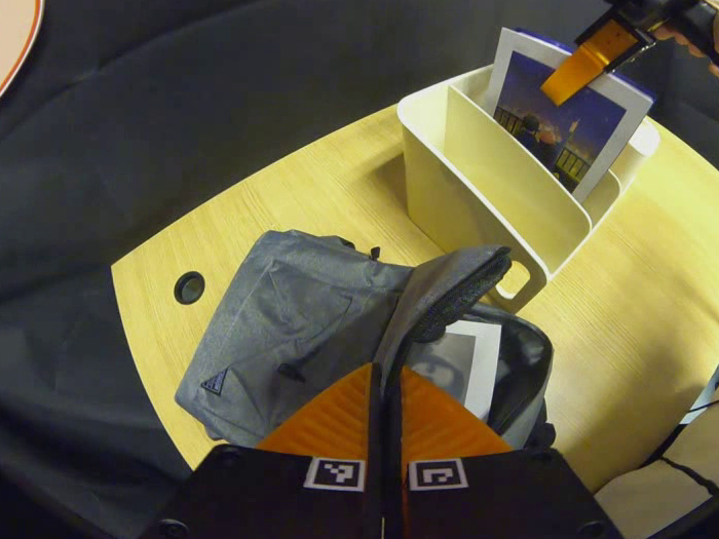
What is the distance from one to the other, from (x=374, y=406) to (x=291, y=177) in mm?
481

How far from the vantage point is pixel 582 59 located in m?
0.173

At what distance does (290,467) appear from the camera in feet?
0.227

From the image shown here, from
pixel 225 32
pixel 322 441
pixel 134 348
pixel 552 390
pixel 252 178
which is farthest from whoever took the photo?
pixel 252 178

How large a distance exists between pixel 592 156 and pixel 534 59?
124 mm

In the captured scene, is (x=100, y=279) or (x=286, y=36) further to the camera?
(x=100, y=279)

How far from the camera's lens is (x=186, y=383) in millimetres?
355

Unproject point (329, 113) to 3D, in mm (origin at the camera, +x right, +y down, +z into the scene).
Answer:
(-53, -288, 479)

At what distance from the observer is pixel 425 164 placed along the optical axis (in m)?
0.320

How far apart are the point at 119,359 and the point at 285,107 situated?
1.936ft

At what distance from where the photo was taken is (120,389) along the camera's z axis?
1.574ft

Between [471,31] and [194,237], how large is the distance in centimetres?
65.1

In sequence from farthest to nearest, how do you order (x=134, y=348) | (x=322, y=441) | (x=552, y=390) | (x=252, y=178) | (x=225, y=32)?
(x=252, y=178) > (x=134, y=348) > (x=552, y=390) > (x=225, y=32) > (x=322, y=441)

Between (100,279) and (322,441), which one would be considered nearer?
(322,441)

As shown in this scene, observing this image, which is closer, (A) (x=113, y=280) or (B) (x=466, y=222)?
(B) (x=466, y=222)

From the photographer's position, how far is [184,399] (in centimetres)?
34.5

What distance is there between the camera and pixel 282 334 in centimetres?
38.0

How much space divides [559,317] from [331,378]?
0.297m

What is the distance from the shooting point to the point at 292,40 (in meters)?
0.307

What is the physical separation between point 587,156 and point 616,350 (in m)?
0.296

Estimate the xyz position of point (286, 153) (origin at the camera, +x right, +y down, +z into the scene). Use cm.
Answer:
(-12.7, -21.9, 51.2)

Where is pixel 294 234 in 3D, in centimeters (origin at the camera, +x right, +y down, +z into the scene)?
(-9.2, -5.4, 45.0)

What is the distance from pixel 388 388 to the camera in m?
0.126
